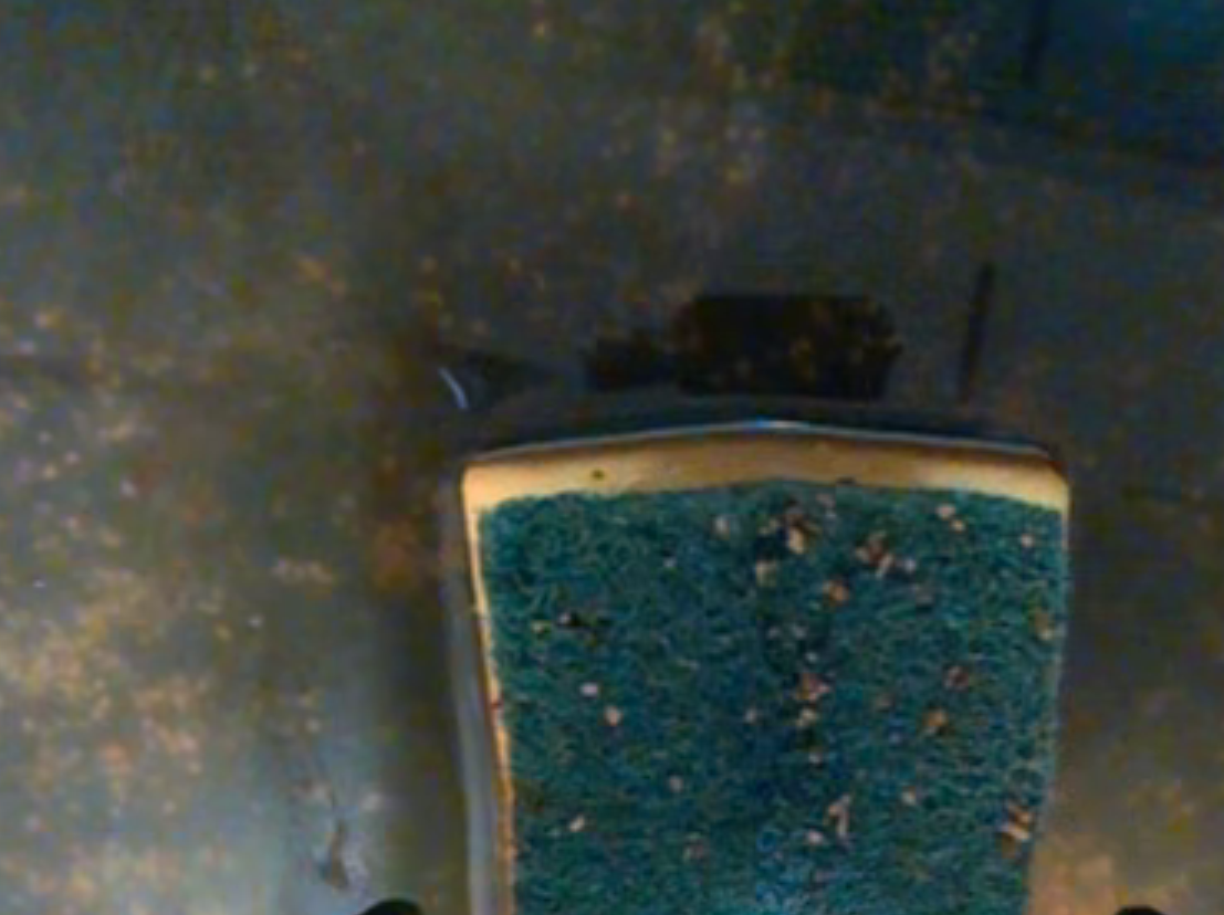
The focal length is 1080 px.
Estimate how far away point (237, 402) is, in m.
0.11
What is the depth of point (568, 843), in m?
0.09
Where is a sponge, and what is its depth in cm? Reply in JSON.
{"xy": [774, 634], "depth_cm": 8.6}
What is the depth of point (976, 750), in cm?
8.7
